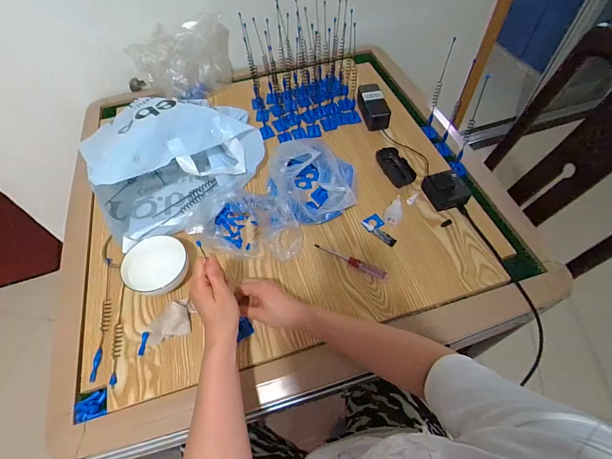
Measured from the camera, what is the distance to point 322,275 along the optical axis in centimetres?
62.1

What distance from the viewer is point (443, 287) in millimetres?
605

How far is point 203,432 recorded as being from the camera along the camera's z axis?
1.270ft

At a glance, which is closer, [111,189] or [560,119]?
[111,189]

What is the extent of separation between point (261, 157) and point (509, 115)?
114.2 cm

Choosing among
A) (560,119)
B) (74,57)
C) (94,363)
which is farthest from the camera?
(74,57)

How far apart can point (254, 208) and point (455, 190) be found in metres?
0.42

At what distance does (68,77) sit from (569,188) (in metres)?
1.49

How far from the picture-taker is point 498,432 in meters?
0.28

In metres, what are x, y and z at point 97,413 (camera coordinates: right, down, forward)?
(-0.326, 0.287, 0.515)

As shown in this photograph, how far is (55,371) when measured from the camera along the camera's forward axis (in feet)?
1.78

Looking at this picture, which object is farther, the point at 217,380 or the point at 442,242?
the point at 442,242

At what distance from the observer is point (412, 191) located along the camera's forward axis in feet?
2.35

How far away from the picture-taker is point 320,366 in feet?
1.79

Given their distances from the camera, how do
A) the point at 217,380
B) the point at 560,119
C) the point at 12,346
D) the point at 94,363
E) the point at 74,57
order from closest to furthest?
the point at 217,380 → the point at 94,363 → the point at 560,119 → the point at 74,57 → the point at 12,346

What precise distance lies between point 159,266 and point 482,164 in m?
0.97

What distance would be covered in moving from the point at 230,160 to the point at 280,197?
0.17 m

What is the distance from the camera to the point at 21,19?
3.197 ft

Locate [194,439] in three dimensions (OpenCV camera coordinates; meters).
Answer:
(-0.130, 0.245, 0.385)

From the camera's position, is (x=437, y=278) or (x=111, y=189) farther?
(x=111, y=189)

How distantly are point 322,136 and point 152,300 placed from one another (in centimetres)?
54.2

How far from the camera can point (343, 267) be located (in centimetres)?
62.5

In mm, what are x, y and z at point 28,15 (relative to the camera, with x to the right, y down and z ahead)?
(-825, -636, 980)
